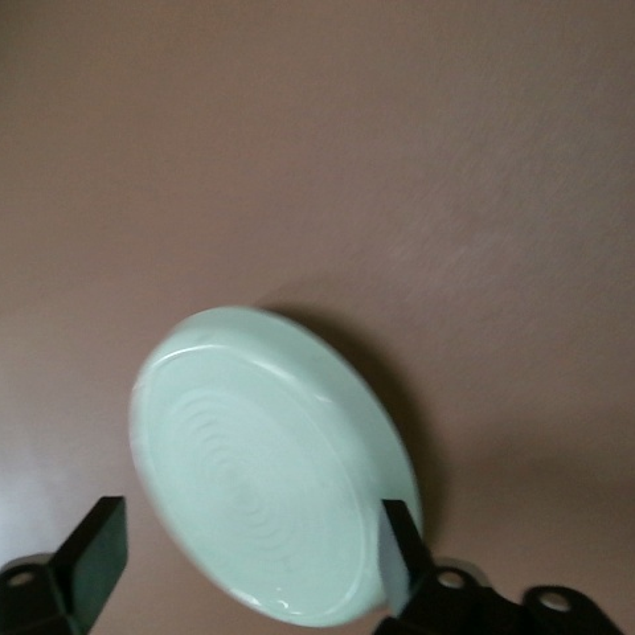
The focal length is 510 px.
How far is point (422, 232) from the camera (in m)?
0.218
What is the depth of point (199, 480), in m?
0.306
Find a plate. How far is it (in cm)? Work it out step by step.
Location: (250, 519)
Opposite edges: (169, 336), (384, 605)
Span in pixels = sqrt((384 - 169)**2 + (605 - 336)**2) = 344 px
True span ~ 17.3 cm
Distance = focal length * true span / span in pixels = 510 * 17.3 / 344 = 25.6 cm
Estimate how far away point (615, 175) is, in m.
0.173
